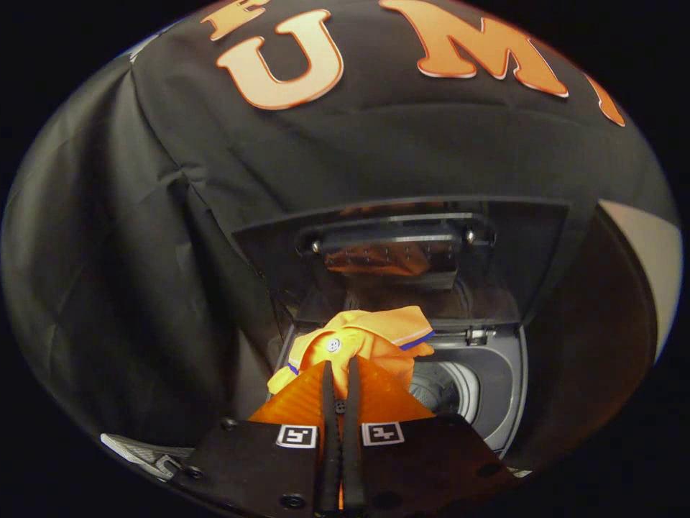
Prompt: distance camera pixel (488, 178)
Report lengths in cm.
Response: Around 45.1 cm.

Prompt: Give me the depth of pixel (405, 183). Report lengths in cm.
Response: I'd estimate 53.3 cm.

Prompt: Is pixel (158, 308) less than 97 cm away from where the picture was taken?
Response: yes

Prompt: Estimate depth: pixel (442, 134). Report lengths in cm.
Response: That's 40.5 cm.

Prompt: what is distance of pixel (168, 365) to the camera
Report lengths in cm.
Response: I'd say 45.7 cm.

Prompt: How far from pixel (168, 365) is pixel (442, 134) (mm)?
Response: Somewhere around 1003 mm.

